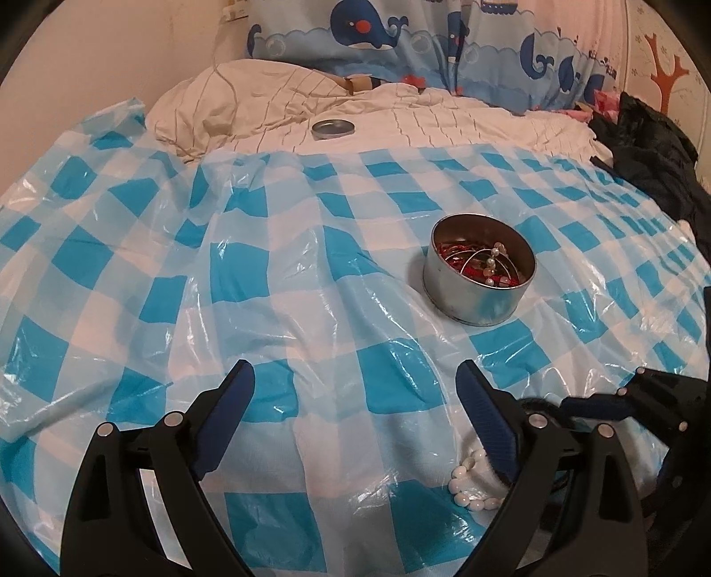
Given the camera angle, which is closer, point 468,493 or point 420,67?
point 468,493

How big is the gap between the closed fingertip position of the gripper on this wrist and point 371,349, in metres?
0.063

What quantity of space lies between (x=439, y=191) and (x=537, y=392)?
27.8 cm

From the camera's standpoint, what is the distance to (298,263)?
0.717ft

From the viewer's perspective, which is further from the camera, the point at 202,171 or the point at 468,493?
the point at 202,171

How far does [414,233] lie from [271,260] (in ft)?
0.484

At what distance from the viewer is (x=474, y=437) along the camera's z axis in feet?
0.475

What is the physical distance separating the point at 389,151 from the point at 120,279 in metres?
0.451

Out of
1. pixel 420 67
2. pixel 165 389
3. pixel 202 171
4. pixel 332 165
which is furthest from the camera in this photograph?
pixel 420 67

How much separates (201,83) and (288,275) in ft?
2.311

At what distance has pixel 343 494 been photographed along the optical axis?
4.30 inches

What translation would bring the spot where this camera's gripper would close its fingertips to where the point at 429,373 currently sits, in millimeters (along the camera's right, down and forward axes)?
(52, 23, 45)

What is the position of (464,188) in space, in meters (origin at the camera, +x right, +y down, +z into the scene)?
(0.150, -0.136, 0.333)

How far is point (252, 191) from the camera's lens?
0.284m

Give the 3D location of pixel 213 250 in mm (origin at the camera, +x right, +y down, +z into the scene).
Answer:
(-118, -32, 209)

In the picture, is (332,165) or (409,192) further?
(332,165)

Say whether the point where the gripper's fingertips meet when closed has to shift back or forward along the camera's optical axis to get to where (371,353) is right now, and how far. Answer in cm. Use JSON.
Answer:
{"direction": "forward", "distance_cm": 6.1}

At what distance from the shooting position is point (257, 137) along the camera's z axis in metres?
0.537

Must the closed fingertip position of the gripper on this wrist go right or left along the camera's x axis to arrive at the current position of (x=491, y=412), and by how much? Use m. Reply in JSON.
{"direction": "right", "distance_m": 0.046}

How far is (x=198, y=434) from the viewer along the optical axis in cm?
6.3

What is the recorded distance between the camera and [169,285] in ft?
0.728

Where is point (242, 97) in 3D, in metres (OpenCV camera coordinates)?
(-0.305, -0.529, 0.577)

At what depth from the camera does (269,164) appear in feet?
1.046

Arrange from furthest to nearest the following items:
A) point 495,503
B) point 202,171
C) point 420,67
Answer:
point 420,67 → point 202,171 → point 495,503

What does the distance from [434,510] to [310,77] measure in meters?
1.032

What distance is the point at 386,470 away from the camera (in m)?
0.121

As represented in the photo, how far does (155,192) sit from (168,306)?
0.153 m
